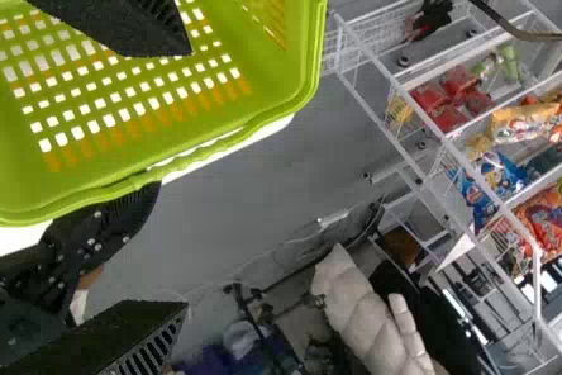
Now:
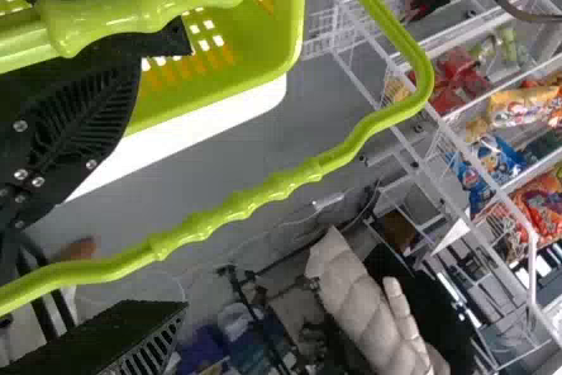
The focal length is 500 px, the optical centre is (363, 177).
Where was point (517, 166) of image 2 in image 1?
[520, 181]
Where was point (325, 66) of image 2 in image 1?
[330, 86]
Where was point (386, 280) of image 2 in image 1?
[392, 297]
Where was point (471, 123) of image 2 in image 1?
[474, 140]
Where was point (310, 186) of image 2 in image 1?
[317, 203]
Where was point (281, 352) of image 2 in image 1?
[287, 370]
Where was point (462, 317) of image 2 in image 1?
[468, 333]
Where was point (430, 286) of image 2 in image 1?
[436, 302]
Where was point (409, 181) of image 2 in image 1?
[413, 198]
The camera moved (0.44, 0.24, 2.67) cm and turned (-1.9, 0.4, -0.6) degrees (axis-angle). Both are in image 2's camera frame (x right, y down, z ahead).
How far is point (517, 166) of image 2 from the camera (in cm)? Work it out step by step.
Match in image 1: (520, 181)
Lens distortion: small
With the camera's turn undone = (520, 181) rotated by (1.9, -0.4, 0.6) degrees = (516, 166)
Parallax in x = 516 − 517 = -1 px, too small to triangulate
Depth ≈ 168.9 cm
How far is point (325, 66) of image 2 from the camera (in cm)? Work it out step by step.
Match in image 1: (330, 86)
Lens distortion: small
With the camera's turn undone = (330, 86) rotated by (1.9, -0.4, 0.6) degrees = (327, 68)
Parallax in x = 327 − 325 = 2 px, too small to triangulate
Depth ≈ 224.4 cm
